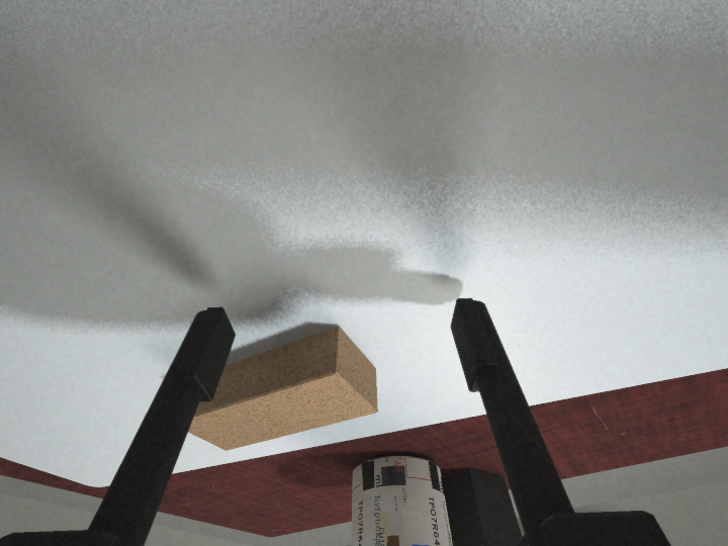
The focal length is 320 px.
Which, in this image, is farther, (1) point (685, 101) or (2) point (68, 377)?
(2) point (68, 377)

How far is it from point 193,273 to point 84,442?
0.694ft

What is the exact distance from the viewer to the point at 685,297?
0.463ft

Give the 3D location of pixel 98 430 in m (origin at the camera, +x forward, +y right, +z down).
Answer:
(0.221, -0.184, 0.109)

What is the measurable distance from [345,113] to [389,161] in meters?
0.019

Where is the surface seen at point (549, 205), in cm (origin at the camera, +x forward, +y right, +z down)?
(11.1, 6.5, -2.3)

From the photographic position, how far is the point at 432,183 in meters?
0.105

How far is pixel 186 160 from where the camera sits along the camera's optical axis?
0.326ft

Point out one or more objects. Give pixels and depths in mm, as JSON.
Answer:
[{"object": "box", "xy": [288, 391], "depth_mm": 140}]

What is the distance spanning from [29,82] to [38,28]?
0.015m

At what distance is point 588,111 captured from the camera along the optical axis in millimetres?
91

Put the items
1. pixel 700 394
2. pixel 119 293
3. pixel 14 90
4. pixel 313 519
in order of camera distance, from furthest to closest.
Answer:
1. pixel 313 519
2. pixel 700 394
3. pixel 119 293
4. pixel 14 90

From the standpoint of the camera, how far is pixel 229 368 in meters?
0.167

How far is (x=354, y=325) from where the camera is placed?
0.495 ft

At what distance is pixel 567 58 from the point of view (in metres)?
0.083

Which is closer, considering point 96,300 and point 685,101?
point 685,101

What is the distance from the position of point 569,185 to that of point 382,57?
7.3 cm

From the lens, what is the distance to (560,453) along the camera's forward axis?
0.843ft
